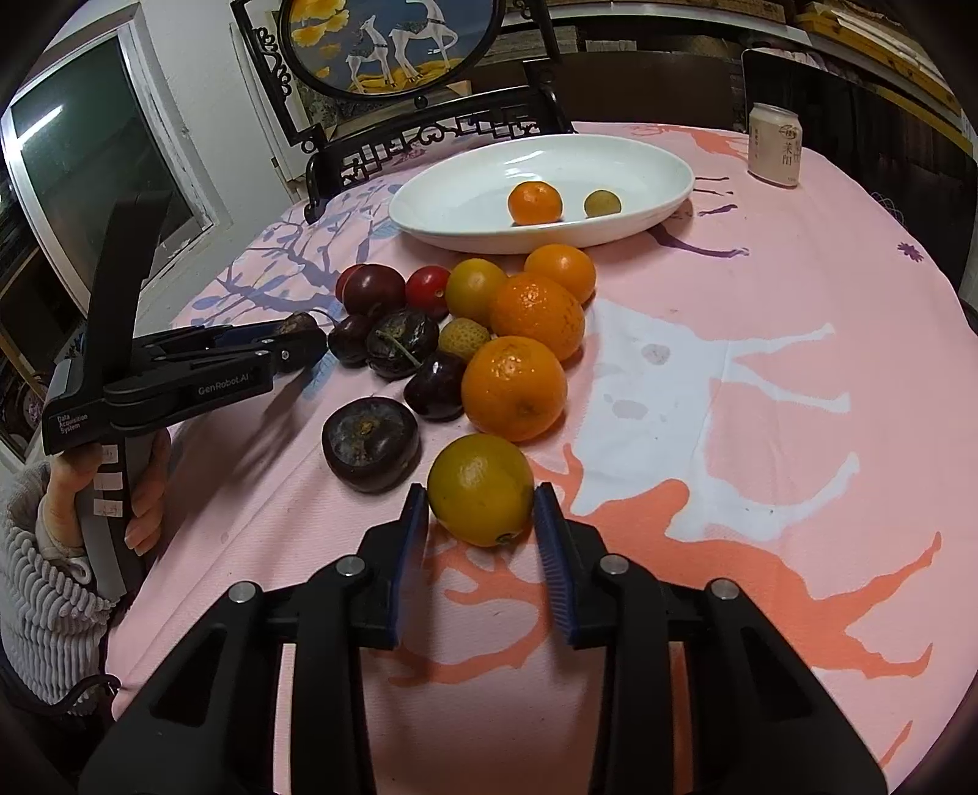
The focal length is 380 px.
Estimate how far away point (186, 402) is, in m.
0.121
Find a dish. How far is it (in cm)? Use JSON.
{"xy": [465, 190], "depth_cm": 33.5}
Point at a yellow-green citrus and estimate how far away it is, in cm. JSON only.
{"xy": [481, 488], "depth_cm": 11.3}
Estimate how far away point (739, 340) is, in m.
0.156
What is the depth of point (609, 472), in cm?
13.4
